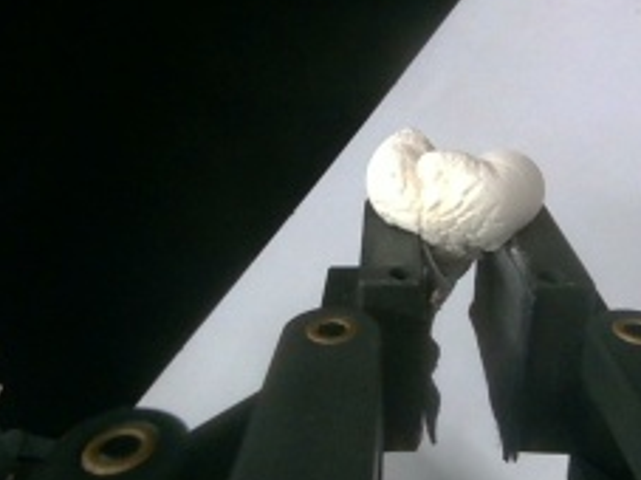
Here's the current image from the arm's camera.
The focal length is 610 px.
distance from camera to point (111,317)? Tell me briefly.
35.2 in, roughly.
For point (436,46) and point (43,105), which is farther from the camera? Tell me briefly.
Point (43,105) is further away.
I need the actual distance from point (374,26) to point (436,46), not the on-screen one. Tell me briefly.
About 15.4 in, straight-line.
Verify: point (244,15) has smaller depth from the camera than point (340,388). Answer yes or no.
No.
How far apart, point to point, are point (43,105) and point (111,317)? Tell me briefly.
The distance is about 11.7 in.
